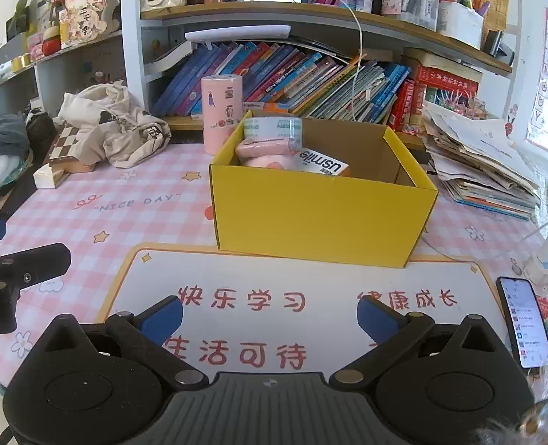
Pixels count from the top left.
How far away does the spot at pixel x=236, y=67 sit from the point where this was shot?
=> 23.1 in
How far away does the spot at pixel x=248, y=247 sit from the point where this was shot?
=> 13.1 in
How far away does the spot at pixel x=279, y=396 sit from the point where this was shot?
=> 1.9 in
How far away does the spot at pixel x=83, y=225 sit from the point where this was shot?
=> 14.4 in
